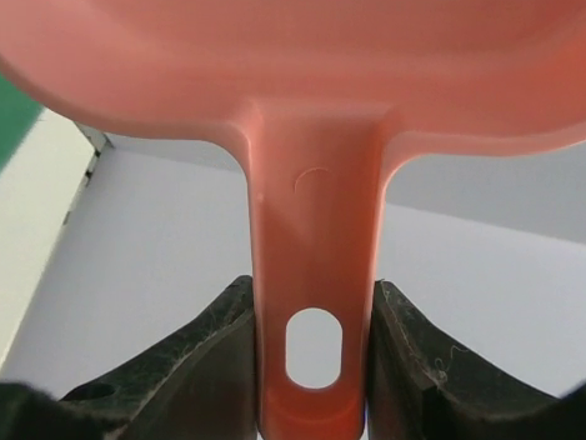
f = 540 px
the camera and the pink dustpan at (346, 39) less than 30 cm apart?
Yes
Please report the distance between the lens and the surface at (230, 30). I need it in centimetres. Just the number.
12.4
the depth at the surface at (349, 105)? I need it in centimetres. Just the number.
10.8
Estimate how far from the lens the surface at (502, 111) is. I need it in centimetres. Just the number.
10.2
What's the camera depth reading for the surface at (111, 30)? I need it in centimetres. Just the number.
12.2
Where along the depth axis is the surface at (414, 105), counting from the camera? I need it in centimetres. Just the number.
10.8
